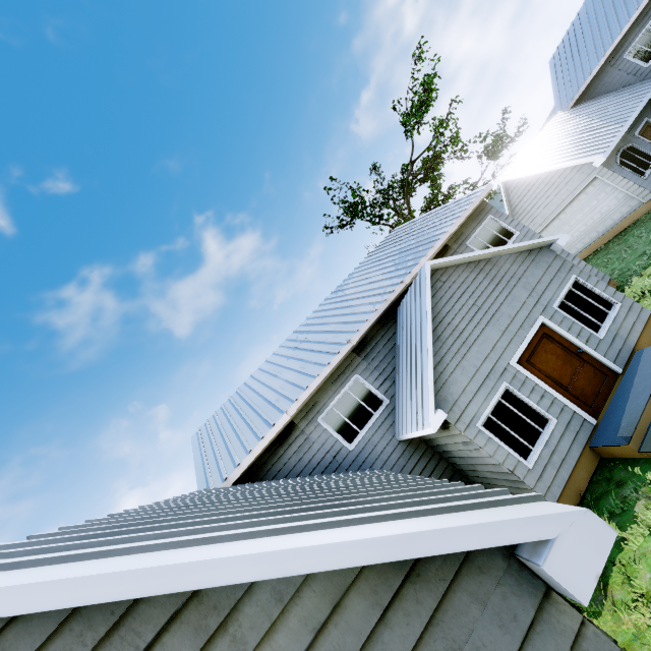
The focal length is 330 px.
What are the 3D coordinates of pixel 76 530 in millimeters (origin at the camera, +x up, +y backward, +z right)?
(-2198, -3490, -2667)

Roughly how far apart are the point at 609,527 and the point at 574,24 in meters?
32.2

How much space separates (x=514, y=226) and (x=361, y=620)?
1490 centimetres

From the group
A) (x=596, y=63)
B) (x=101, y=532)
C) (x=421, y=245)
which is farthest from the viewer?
(x=596, y=63)

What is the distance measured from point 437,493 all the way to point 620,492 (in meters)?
5.64

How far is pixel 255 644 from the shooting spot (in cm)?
200

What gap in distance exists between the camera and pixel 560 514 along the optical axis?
2.07 metres

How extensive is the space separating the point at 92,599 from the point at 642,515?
799 centimetres

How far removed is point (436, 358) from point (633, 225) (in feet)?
51.9

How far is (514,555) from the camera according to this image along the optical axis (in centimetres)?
223

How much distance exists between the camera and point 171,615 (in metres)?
2.04

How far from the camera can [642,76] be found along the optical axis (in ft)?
59.0

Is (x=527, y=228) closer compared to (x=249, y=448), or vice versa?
(x=249, y=448)

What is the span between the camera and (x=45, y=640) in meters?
1.99

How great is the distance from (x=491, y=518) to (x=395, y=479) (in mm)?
3219

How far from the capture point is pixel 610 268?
1470 cm

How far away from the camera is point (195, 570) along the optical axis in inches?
74.6

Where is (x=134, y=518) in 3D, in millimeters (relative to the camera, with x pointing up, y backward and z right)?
(-2341, -3953, -2316)

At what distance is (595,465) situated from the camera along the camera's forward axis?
284 inches

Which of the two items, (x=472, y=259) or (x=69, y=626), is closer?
(x=69, y=626)

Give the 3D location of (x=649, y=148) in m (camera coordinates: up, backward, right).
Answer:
(8.69, -15.94, 15.86)

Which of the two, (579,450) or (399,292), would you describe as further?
(399,292)

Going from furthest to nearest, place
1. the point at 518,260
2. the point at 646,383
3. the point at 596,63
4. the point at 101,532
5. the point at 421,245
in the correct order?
1. the point at 596,63
2. the point at 421,245
3. the point at 518,260
4. the point at 646,383
5. the point at 101,532
